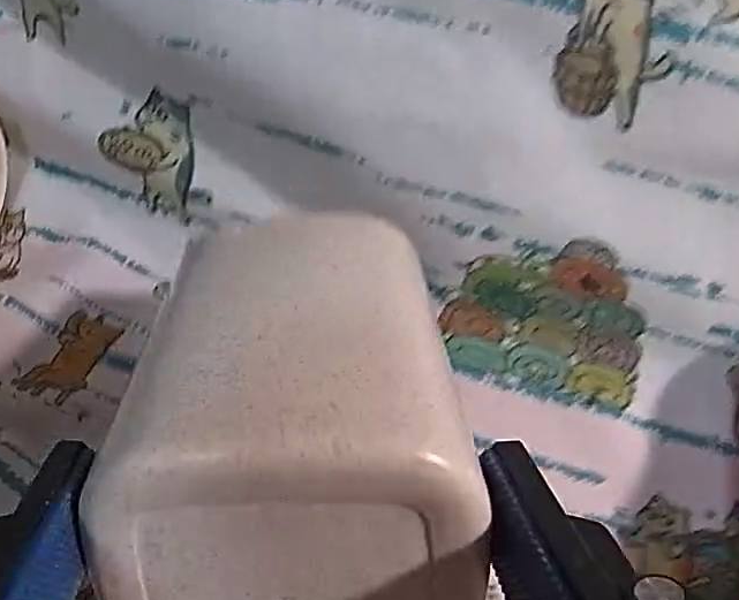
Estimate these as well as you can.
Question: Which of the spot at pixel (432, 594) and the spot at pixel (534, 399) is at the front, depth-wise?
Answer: The spot at pixel (432, 594) is closest.

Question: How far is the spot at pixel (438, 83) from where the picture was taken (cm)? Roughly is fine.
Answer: About 20 cm from the camera.

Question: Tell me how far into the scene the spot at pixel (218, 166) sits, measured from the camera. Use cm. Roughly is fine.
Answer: Maybe 24 cm.

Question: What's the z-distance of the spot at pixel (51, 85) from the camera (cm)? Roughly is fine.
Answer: I'd say 24 cm.

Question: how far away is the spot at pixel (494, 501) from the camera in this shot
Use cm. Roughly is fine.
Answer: Its depth is about 11 cm.

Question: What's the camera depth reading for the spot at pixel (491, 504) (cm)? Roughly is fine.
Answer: I'd say 11 cm.

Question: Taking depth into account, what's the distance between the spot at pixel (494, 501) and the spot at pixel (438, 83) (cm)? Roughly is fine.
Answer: About 13 cm, straight-line.

